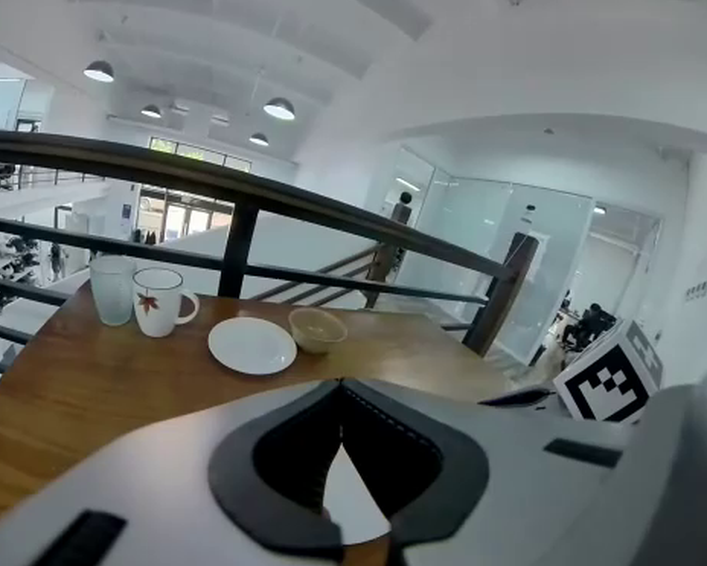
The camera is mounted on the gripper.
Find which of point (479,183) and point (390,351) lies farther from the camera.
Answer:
Point (479,183)
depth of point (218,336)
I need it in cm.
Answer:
35 centimetres
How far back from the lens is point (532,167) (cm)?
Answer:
305 centimetres
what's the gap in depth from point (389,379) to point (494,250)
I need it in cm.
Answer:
326 centimetres
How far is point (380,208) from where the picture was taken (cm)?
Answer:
354 centimetres
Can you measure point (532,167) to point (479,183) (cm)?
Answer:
107 centimetres
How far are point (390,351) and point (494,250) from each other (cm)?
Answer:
400 centimetres
